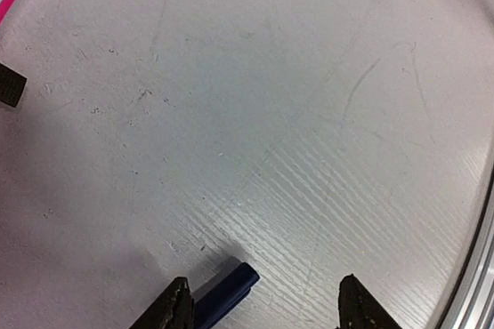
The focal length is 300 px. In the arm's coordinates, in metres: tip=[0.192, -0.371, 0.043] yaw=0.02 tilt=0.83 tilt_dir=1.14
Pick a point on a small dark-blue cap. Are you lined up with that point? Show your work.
Small dark-blue cap: pixel (225, 291)
Spot straight below the gripper: (234, 273)
Gap right in the picture ≈ -0.004 m
Gap up in the picture ≈ -0.009 m
Picture right, in the arm's axes = (cos(yaw), sin(yaw)) = (cos(0.02), sin(0.02)) = (1.000, 0.020)
Picture up, in the arm's axes = (-sin(yaw), cos(yaw)) = (-0.020, 1.000)
Move = gap right × picture right + gap up × picture up = -0.004 × (1.000, 0.020) + (-0.009) × (-0.020, 1.000) = (-0.004, -0.009) m
New position = tip + move = (0.192, -0.371) + (-0.004, -0.009) = (0.188, -0.380) m
Distance to move = √((-0.004)² + (-0.009)²) = 0.010 m
Lined up (within 0.02 m)? 0.010 < 0.02, so yes
